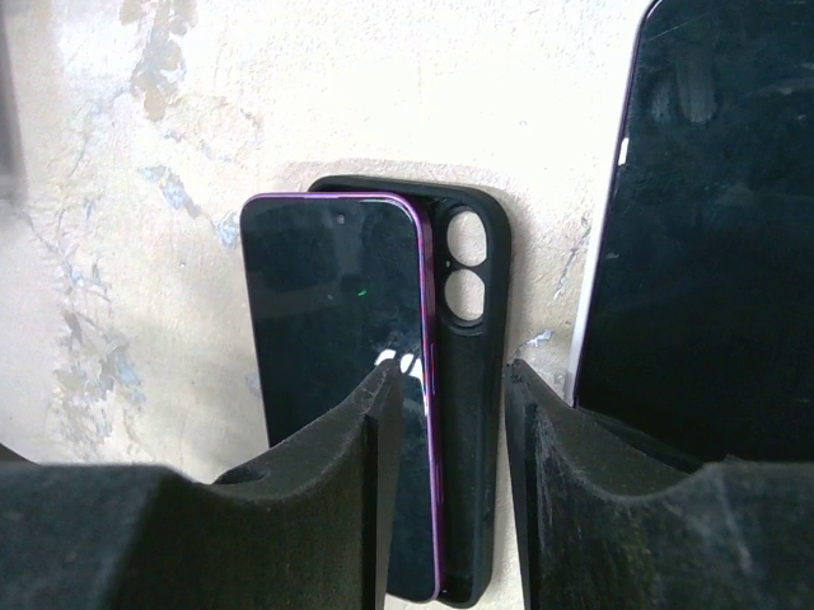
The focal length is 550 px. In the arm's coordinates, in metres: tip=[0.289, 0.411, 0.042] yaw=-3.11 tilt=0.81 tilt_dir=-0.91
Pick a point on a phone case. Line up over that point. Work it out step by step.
Phone case: at (469, 342)
Spot straight below the gripper: (489, 349)
Error right in the picture ≈ -0.006 m
Error up in the picture ≈ 0.001 m
Picture right, in the arm's axes = (cos(yaw), sin(yaw)) = (cos(-3.11), sin(-3.11)) = (-1.000, -0.032)
Picture up, in the arm's axes = (-sin(yaw), cos(yaw)) = (0.032, -1.000)
Move = error right × picture right + error up × picture up = -0.006 × (-1.000, -0.032) + 0.001 × (0.032, -1.000) = (0.006, -0.001) m
New position = tip + move = (0.289, 0.411) + (0.006, -0.001) = (0.295, 0.410) m
Distance to move = √(0.006² + (-0.001)²) = 0.006 m
Lined up before moving (within 0.02 m)? 0.006 < 0.02, so yes
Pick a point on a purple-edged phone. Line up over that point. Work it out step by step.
Purple-edged phone: at (335, 244)
Spot straight below the gripper: (489, 349)
Error right in the picture ≈ -0.048 m
Error up in the picture ≈ 0.030 m
Picture right, in the arm's axes = (cos(yaw), sin(yaw)) = (cos(-3.11), sin(-3.11)) = (-1.000, -0.032)
Picture up, in the arm's axes = (-sin(yaw), cos(yaw)) = (0.032, -1.000)
Move = error right × picture right + error up × picture up = -0.048 × (-1.000, -0.032) + 0.030 × (0.032, -1.000) = (0.049, -0.028) m
New position = tip + move = (0.289, 0.411) + (0.049, -0.028) = (0.338, 0.383) m
Distance to move = √(0.049² + (-0.028)²) = 0.056 m
Lined up before moving (within 0.02 m)? 0.056 ≥ 0.02, so no
